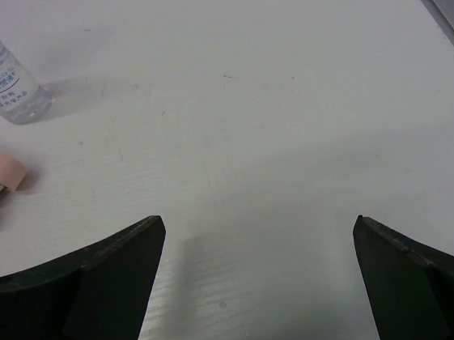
Among the blue-capped bottle @ x=24, y=99 and the pink eraser @ x=13, y=172, the end effector's fingertips are closer to the pink eraser.
